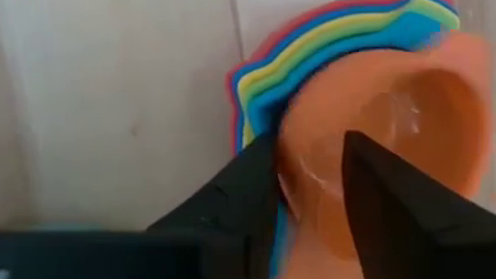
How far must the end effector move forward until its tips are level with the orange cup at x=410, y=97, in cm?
1.4 centimetres
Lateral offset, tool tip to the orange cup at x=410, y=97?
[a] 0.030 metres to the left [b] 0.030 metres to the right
b
